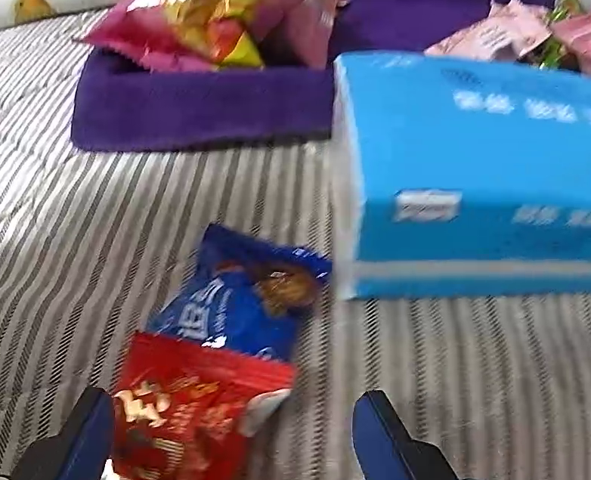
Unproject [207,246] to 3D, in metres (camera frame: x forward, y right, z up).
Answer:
(0.173, -0.033, -0.002)

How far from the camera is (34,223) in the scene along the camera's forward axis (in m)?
0.203

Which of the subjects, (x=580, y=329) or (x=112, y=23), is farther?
(x=112, y=23)

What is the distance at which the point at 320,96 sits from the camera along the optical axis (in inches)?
8.20

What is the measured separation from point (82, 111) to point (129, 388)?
0.552ft

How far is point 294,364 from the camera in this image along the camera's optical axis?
153 millimetres

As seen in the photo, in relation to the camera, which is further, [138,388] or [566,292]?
[566,292]

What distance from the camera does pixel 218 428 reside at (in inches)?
4.54

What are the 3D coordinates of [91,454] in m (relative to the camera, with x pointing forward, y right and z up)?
(0.085, -0.043, -0.046)

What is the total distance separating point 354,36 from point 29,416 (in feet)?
0.968

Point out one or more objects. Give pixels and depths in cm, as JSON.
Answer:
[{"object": "blue tissue pack", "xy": [511, 173], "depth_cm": 13.1}, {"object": "blue snack packet", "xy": [239, 305], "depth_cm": 15.0}, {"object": "red snack packet", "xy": [174, 456], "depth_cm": 10.9}]

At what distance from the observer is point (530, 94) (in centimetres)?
15.6

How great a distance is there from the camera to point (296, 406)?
144 mm

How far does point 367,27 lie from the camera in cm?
31.1

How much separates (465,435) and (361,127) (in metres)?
0.104

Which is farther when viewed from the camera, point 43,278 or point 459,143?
point 43,278

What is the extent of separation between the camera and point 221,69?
21.9cm

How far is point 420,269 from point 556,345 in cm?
6.6
